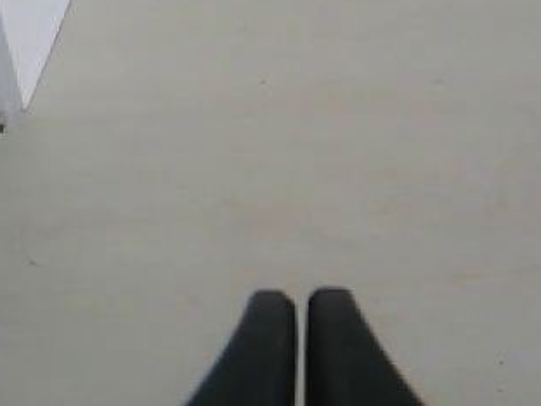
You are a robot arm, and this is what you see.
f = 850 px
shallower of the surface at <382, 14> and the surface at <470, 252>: surface at <470, 252>
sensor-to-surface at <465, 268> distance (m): 0.376
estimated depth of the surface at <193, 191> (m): 0.426
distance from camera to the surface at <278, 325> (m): 0.105
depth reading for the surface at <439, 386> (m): 0.330
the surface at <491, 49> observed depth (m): 0.514
